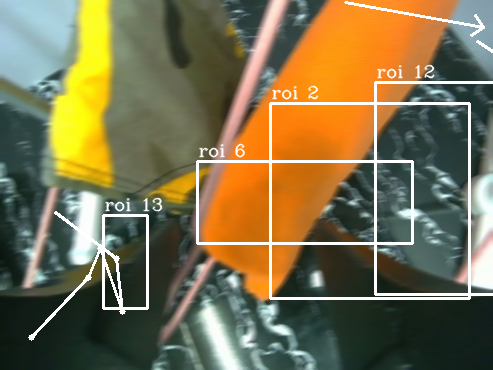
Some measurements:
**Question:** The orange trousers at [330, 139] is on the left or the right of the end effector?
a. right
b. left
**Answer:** a.

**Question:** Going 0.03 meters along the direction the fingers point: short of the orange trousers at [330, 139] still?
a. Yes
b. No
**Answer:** a.

